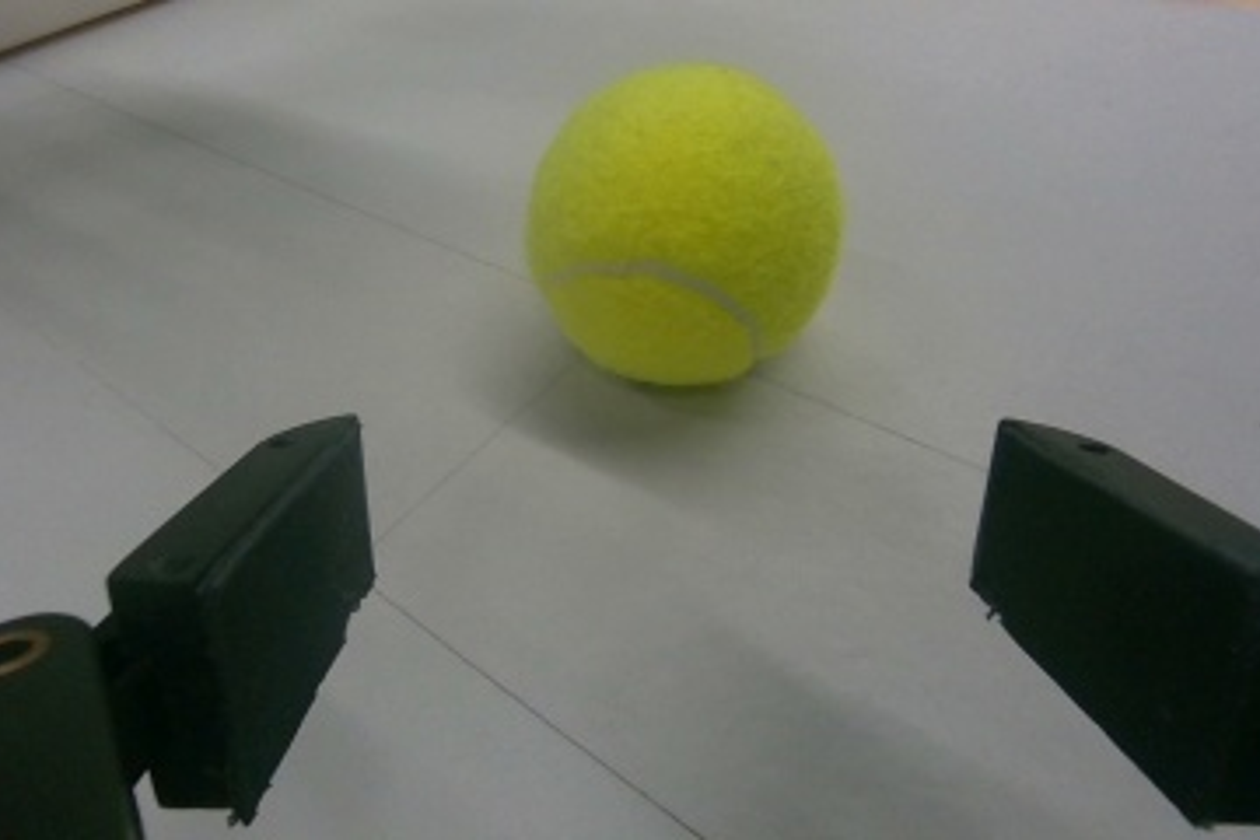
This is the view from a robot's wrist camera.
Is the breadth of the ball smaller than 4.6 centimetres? No.
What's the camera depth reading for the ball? 13.5 centimetres.
